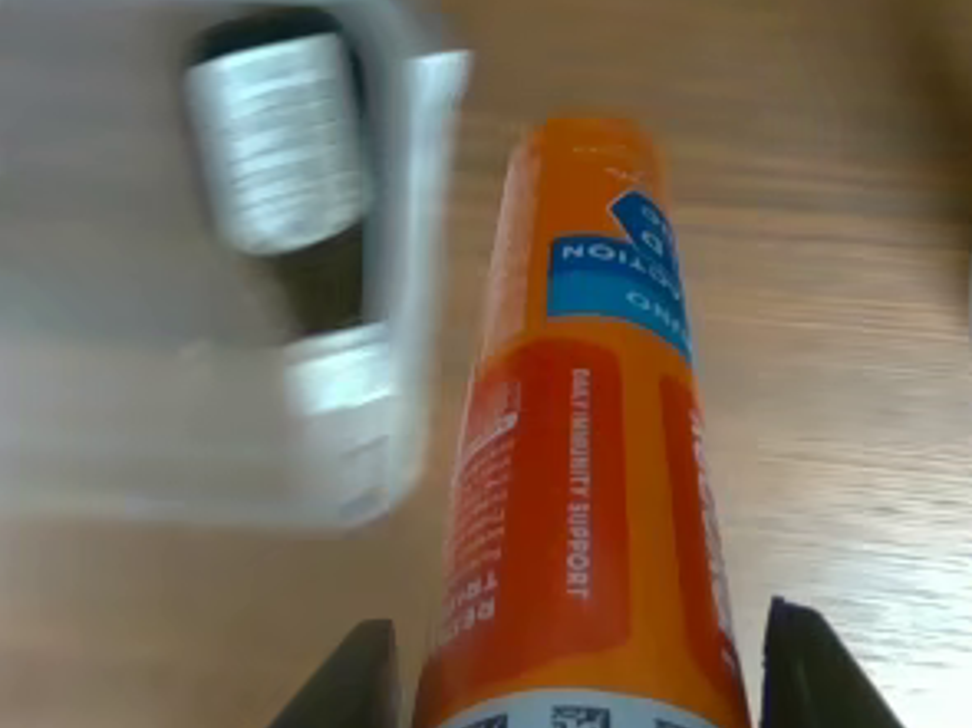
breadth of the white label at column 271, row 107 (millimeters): 42
